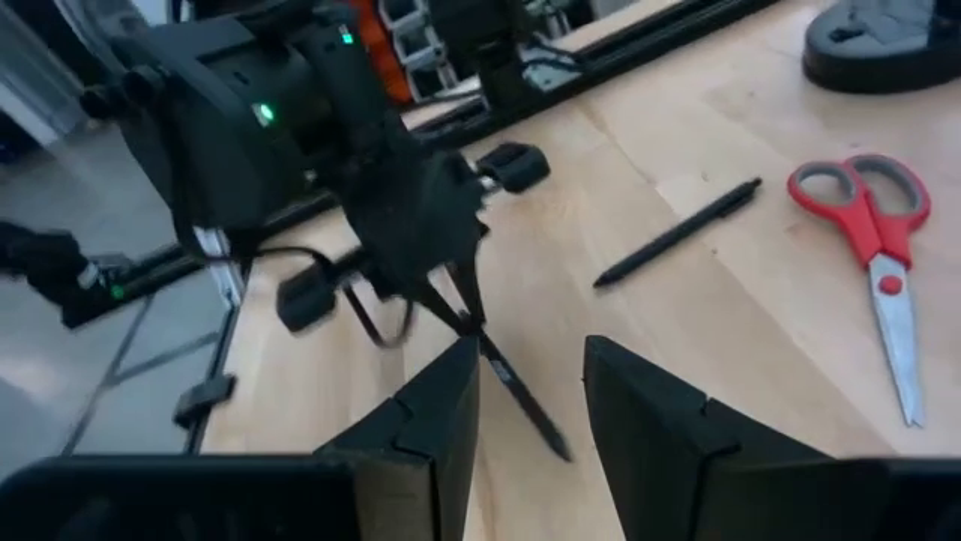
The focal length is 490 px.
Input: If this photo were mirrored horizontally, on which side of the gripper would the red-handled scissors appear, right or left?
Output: left
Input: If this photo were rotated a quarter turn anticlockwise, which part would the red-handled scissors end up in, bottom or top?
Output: top
